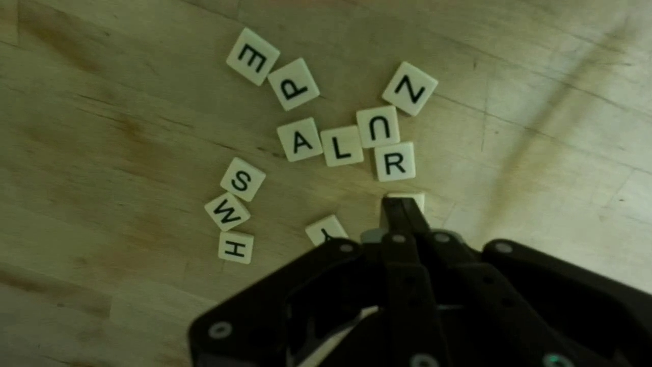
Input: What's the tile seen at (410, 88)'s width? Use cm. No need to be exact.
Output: 2 centimeters
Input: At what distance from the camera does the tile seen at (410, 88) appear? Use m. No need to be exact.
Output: 0.17 meters
